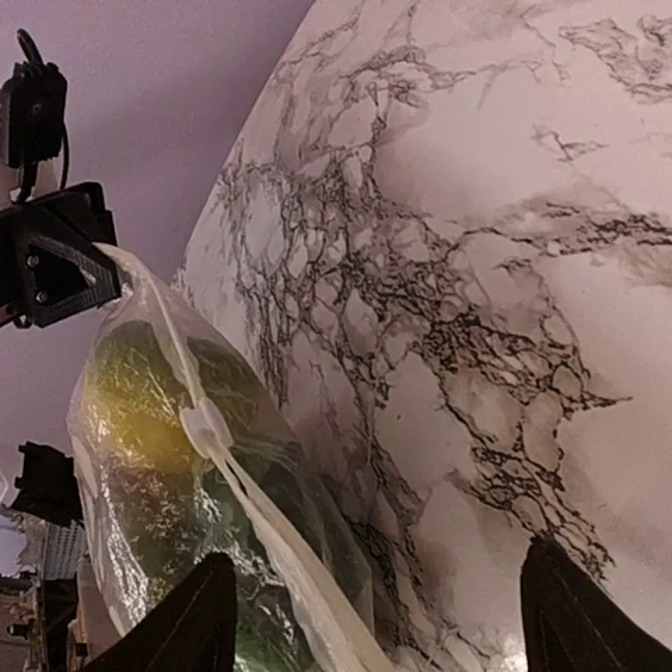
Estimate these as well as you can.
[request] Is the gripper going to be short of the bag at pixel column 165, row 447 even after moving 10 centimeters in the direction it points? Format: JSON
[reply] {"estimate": false}
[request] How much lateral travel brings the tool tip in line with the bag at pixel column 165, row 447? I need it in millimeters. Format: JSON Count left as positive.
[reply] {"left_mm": 73}
